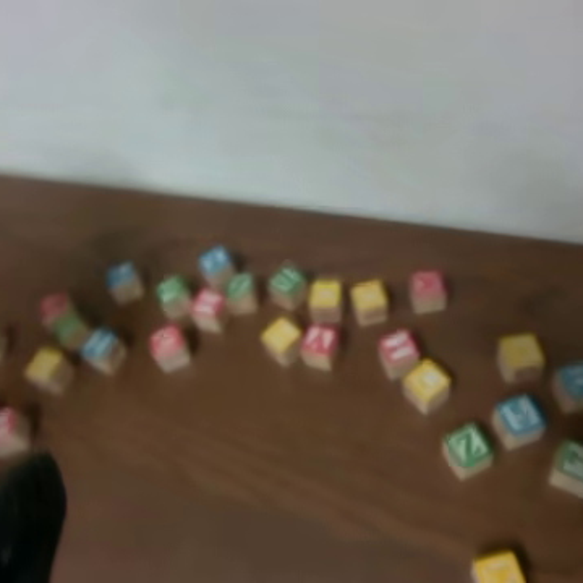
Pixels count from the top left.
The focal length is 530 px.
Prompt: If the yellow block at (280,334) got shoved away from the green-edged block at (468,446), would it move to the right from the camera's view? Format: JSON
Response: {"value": "no"}

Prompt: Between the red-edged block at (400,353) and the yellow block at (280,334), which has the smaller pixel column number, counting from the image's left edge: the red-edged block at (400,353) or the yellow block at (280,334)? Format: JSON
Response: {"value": "the yellow block"}

